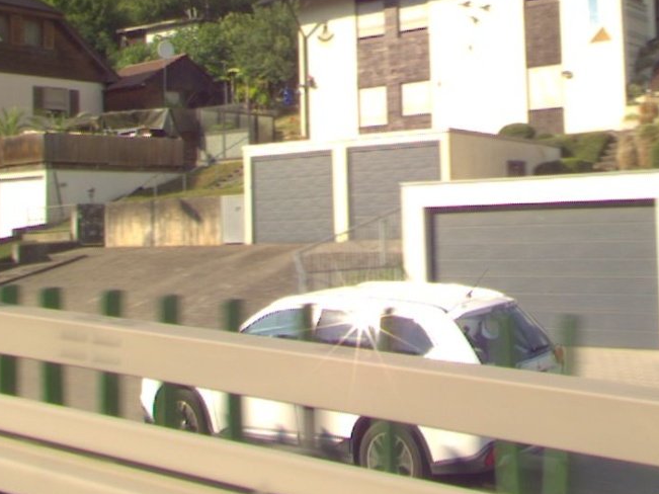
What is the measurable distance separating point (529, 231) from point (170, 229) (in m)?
13.5

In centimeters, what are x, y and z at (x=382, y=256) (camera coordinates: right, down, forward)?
(115, 19, 2125)

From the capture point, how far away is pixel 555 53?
94.9ft

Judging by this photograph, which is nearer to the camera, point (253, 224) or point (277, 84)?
point (253, 224)

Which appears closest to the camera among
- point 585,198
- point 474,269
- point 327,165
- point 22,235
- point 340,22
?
point 585,198

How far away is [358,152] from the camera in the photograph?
23.3 metres

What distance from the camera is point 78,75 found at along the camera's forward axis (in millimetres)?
45015

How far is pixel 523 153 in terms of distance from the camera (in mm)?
24701

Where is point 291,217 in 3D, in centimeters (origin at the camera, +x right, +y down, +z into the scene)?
(-92, -72, 2464)

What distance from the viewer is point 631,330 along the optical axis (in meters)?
15.0

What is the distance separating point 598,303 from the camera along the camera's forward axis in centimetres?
1528

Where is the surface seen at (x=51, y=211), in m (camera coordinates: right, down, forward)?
(-8.72, -1.15, 32.24)

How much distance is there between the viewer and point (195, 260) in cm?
2408

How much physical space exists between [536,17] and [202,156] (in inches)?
535

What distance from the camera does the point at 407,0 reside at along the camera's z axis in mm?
32277

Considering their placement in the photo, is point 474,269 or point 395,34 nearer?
point 474,269

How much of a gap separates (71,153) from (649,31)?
18.7 metres

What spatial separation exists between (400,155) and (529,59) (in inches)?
350

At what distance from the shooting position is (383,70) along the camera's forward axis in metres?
33.0

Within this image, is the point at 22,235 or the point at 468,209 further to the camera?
the point at 22,235

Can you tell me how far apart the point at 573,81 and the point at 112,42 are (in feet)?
142

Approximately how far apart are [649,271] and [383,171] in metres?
9.13

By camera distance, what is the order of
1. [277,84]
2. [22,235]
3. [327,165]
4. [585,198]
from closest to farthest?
[585,198], [327,165], [22,235], [277,84]
